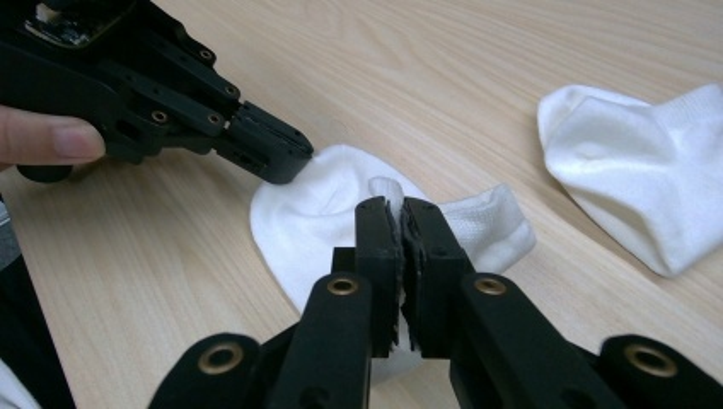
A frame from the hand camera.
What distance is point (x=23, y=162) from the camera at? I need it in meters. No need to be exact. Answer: 0.14
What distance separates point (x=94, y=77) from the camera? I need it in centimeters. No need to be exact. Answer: 13
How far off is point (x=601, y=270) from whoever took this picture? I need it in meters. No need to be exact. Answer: 0.16
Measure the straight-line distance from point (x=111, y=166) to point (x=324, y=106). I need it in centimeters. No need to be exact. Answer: 13
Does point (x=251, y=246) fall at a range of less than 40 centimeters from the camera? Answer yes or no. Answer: yes
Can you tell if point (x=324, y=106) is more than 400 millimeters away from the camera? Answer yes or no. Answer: no
